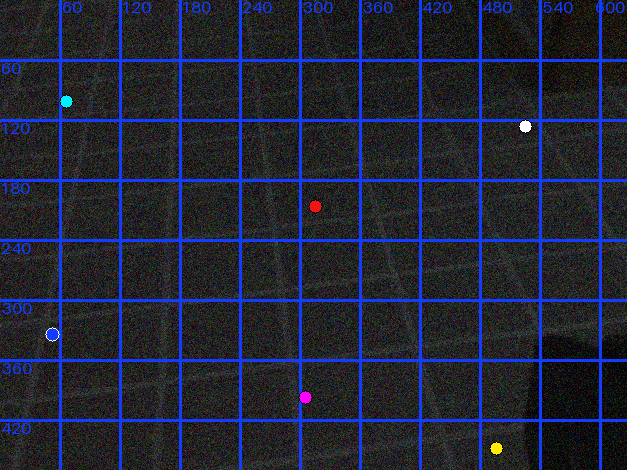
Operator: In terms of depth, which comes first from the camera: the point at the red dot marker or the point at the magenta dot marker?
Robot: The point at the magenta dot marker
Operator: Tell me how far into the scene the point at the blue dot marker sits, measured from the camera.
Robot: 0.287 m
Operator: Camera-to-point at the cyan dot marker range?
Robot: 0.421 m
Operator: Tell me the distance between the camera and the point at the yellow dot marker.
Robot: 0.237 m
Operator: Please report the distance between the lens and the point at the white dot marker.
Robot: 0.373 m
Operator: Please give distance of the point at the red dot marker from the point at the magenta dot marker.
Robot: 0.108 m
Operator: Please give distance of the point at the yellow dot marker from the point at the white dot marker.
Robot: 0.194 m
